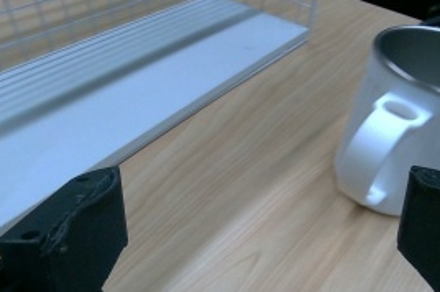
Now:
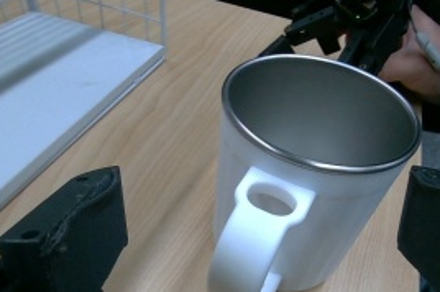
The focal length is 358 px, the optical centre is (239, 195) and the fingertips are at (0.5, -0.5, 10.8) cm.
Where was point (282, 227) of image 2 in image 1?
[403, 127]
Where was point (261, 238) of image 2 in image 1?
[385, 133]
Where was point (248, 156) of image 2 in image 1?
[387, 84]
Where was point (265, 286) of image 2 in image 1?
[373, 188]
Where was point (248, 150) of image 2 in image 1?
[388, 79]
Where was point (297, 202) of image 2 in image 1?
[419, 115]
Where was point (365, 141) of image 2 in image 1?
out of view
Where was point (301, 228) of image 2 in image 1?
[416, 137]
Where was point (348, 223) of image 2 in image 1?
out of view
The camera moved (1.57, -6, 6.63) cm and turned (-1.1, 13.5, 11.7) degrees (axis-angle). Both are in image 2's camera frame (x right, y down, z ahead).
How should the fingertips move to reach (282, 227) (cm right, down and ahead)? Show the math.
Match in image 1: (403, 127)
Lens distortion: small
With the camera's turn undone = (403, 127) rotated by (1.1, -13.5, -11.7) degrees = (294, 103)
Shift in y = 103 - 227 = -124 px
Pixels from centre = 103 - 195 = -92 px
Depth = (focal length * move down - pixels from centre * move ahead) / shift = (358 * (-6) - (-92) * 6.63) / (-124) = (-2148 - (-609.96)) / (-124) = -1538.04 / (-124) = 12.4 cm
Right of the camera = (x - centre x) * depth / focal length = (282 - 239) * 12.4 / 358 = 1.5 cm
Down from the camera = (y - centre y) * depth / focal length = (227 - 195) * 12.4 / 358 = 1.1 cm
From the fingertips = (right, down, depth) - fingertips = (1.5, 1.1, 12.4) - (0.5, -0.5, 10.8) = (1.0, 1.6, 1.6) cm
Between the fingers? no
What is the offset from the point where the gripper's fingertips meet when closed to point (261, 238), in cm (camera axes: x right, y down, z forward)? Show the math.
Match in image 1: (385, 133)
Lens distortion: small
With the camera's turn undone = (385, 133) rotated by (1.1, -13.5, -11.7) degrees = (280, 111)
Shift in y = 111 - 238 = -127 px
Pixels from centre = 111 - 195 = -84 px
Depth = (focal length * move down - pixels from centre * move ahead) / shift = (358 * (-6) - (-84) * 6.63) / (-127) = (-2148 - (-556.92)) / (-127) = -1591.08 / (-127) = 12.5 cm
Right of the camera = (x - centre x) * depth / focal length = (261 - 239) * 12.5 / 358 = 0.8 cm
Down from the camera = (y - centre y) * depth / focal length = (238 - 195) * 12.5 / 358 = 1.5 cm
From the fingertips = (right, down, depth) - fingertips = (0.8, 1.5, 12.5) - (0.5, -0.5, 10.8) = (0.3, 2.0, 1.7) cm
Between the fingers? no
